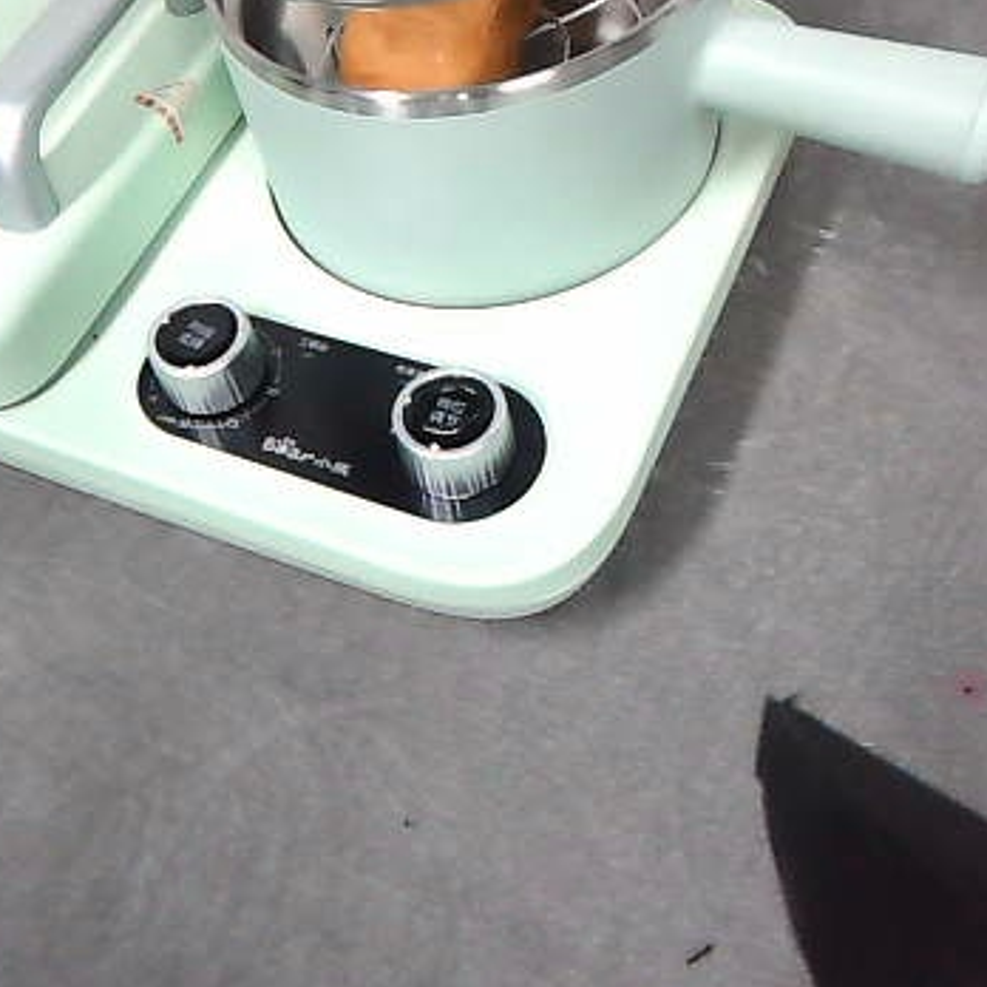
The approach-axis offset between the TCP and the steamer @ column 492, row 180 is 255mm.
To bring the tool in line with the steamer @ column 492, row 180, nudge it right.
